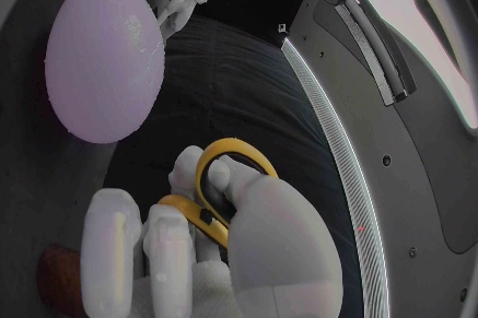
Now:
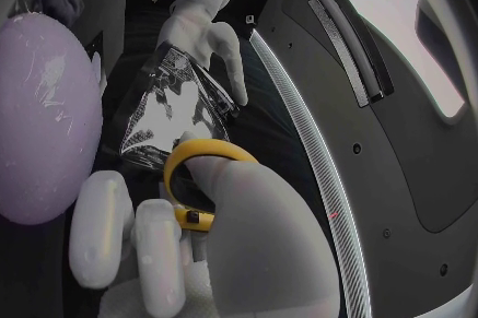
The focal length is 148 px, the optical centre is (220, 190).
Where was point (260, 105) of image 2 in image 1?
[291, 111]
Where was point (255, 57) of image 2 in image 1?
[286, 65]
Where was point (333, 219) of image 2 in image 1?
[359, 233]
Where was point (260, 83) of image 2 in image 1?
[291, 90]
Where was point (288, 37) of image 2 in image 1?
[318, 45]
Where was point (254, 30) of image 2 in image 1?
[286, 38]
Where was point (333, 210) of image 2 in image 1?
[359, 223]
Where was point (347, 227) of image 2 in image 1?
[373, 242]
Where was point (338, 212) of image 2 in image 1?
[365, 226]
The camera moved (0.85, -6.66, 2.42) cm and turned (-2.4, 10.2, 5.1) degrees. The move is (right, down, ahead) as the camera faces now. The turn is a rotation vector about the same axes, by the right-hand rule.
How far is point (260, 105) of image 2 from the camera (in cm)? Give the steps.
Same point in image 1: (291, 111)
Lens distortion: too large to triangulate
Depth ≈ 136.3 cm
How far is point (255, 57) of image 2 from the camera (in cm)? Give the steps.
Same point in image 1: (286, 65)
Lens distortion: too large to triangulate
Depth ≈ 190.0 cm
